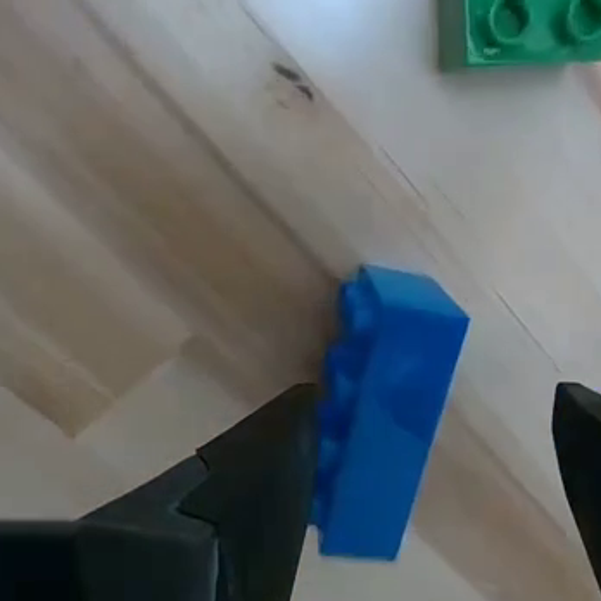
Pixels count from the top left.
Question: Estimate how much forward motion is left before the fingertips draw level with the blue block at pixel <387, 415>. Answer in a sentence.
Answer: The remaining forward travel before the fingers are even with the blue block at pixel <387, 415> is 1 cm.

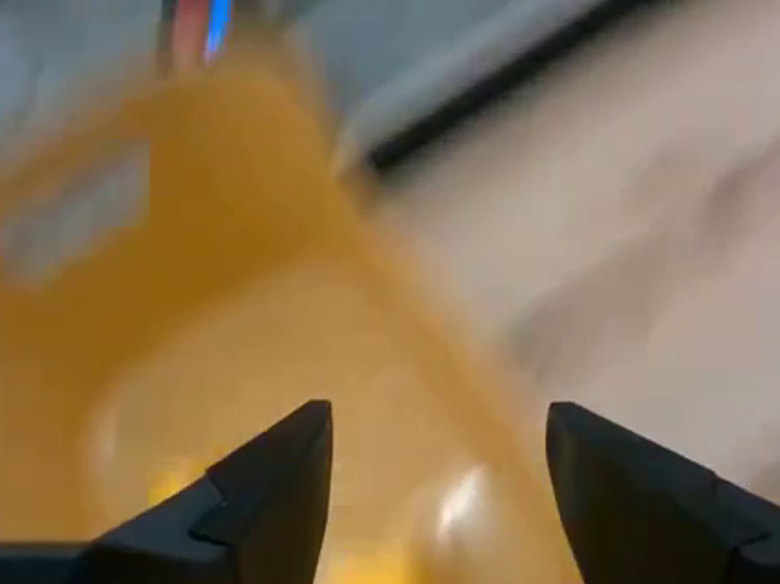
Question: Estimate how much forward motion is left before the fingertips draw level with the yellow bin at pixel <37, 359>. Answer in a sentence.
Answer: The remaining forward travel before the fingers are even with the yellow bin at pixel <37, 359> is 13 cm.

